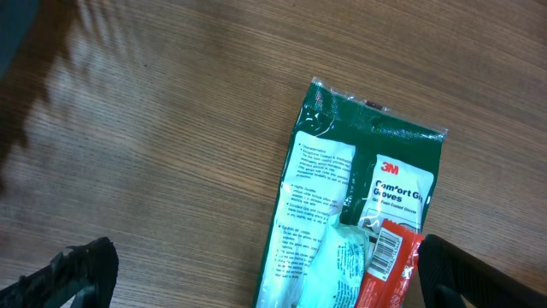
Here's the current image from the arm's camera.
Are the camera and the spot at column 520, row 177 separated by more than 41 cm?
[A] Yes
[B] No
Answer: B
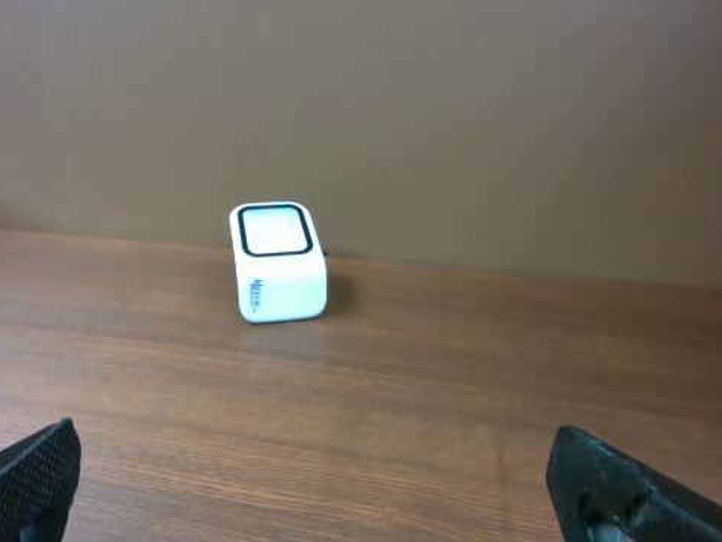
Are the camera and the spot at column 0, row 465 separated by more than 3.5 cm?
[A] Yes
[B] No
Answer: A
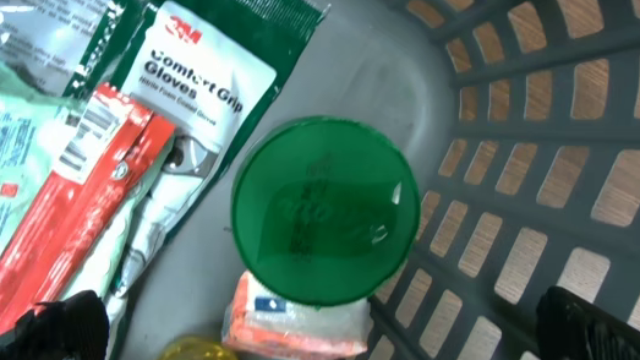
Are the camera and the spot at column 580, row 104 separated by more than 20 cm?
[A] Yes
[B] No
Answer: B
